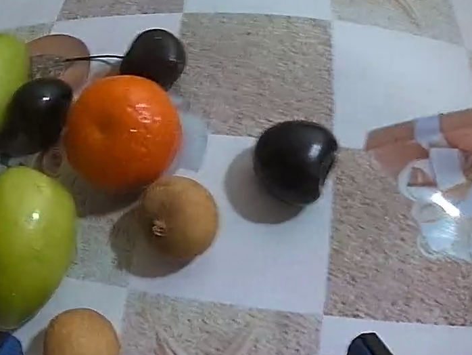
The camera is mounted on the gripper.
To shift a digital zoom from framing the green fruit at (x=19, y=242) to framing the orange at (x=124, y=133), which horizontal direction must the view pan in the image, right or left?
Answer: right
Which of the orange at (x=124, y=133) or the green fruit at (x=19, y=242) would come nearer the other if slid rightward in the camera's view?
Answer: the green fruit
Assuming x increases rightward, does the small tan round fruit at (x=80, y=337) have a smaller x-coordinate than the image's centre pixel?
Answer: yes
